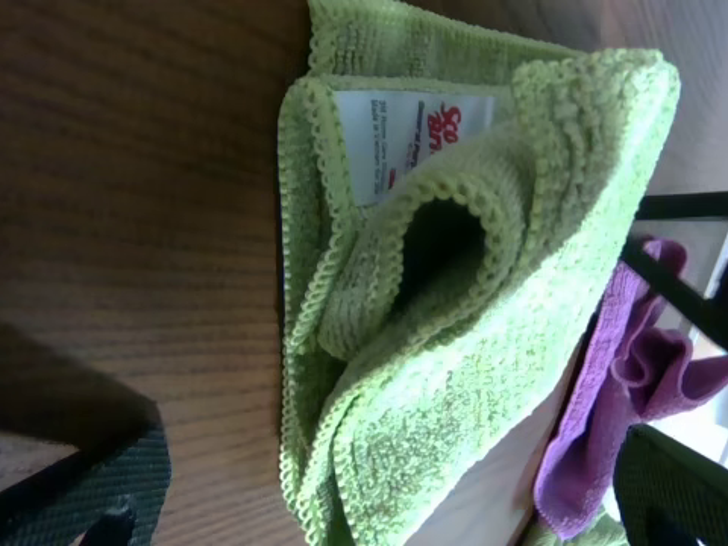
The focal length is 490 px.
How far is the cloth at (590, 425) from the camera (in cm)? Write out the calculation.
True size ≈ 16.7 cm
Opposite edges: (534, 495), (669, 330)
Size in the image = √((669 - 534)² + (495 - 330)²) = 213 px
Distance from the camera = focal length × true size / size in the image = 490 × 16.7 / 213 = 38.4 cm
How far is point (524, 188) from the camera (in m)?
0.088
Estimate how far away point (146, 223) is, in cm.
8.2
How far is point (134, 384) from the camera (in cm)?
9.0
